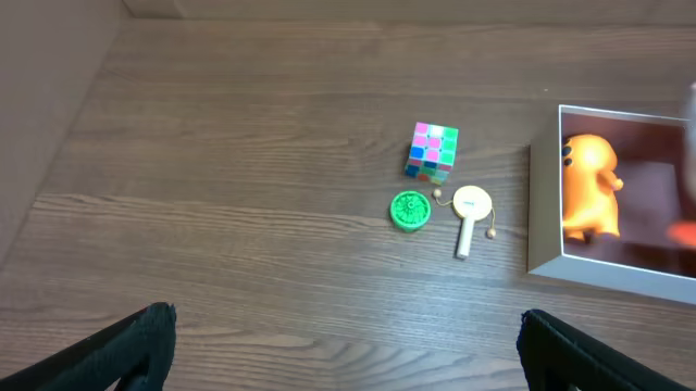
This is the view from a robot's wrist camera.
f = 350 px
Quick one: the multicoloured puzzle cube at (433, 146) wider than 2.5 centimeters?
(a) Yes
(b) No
(a)
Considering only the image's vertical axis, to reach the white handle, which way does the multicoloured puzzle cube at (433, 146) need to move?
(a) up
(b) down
(b)
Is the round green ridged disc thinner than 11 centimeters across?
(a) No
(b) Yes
(b)
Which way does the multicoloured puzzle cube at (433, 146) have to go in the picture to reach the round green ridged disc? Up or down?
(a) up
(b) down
(b)
